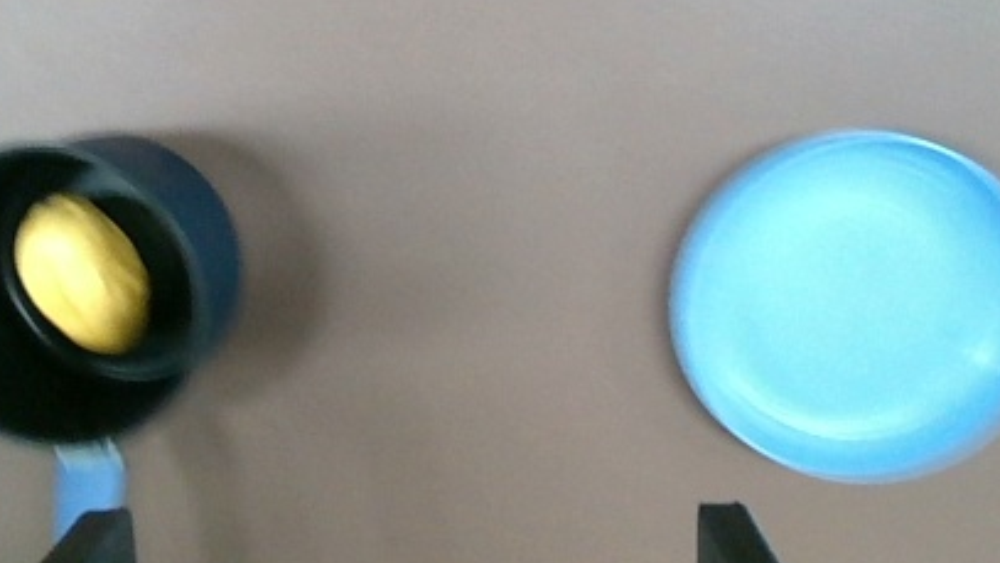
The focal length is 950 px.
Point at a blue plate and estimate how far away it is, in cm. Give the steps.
Pixel: (863, 286)
Endpoints: (864, 131), (864, 480)
Size in the image = 480 - 131 = 349 px
Real size ≈ 20.0 cm
Distance from the camera = focal length · real size / size in the image = 950 · 20.0 / 349 = 54.4 cm
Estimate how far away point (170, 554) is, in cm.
62.5
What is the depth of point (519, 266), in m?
0.565
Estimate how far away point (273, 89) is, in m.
0.562
